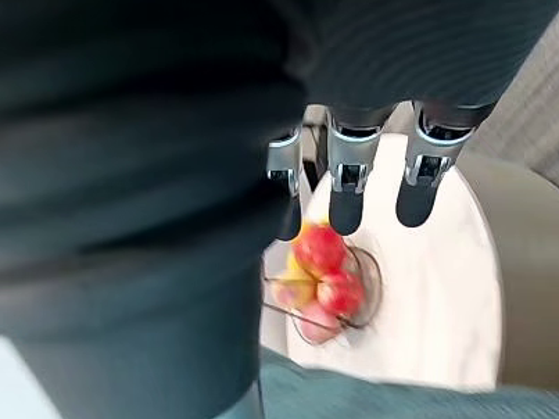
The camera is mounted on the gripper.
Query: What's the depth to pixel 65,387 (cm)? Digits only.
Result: 6.0
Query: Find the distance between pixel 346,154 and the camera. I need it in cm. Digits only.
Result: 16.5
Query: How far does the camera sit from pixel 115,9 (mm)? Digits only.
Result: 44
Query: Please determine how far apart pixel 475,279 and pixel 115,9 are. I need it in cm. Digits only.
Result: 49.1
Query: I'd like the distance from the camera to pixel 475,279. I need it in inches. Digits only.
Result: 18.2
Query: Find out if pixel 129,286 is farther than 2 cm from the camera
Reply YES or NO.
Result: YES
